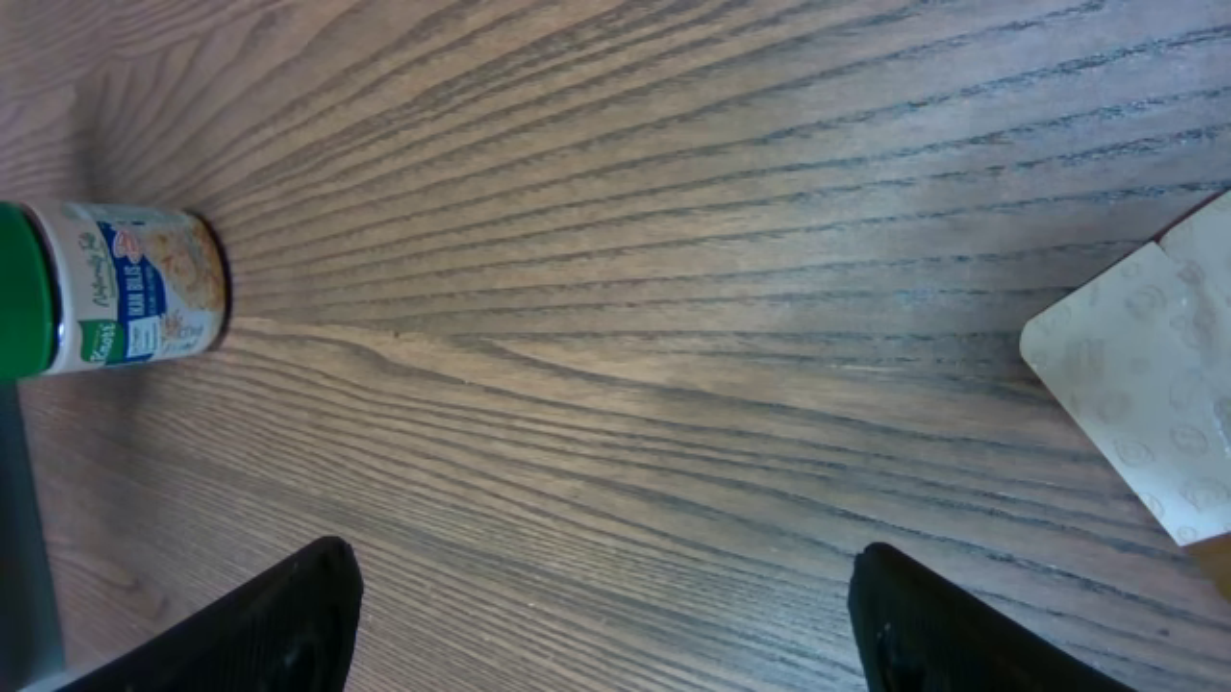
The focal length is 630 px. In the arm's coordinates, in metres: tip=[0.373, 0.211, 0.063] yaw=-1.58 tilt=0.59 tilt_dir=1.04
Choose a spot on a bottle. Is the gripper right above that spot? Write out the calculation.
Bottle: pixel (112, 277)
Going straight down, the gripper lands at: (754, 446)
Gap right in the picture: about -0.237 m
Gap up in the picture: about 0.038 m
Picture right, in the arm's axes = (cos(yaw), sin(yaw)) = (cos(-1.58), sin(-1.58)) = (-0.009, -1.000)
Picture up, in the arm's axes = (-sin(yaw), cos(yaw)) = (1.000, -0.009)
Move = gap right * picture right + gap up * picture up = -0.237 * (-0.009, -1.000) + 0.038 * (1.000, -0.009) = (0.040, 0.237) m
Target = tip + move = (0.373, 0.211) + (0.040, 0.237) = (0.413, 0.448) m
Length of the move = sqrt(0.040^2 + 0.237^2) = 0.240 m
Lined up (within 0.02 m)? 0.240 >= 0.02, so no
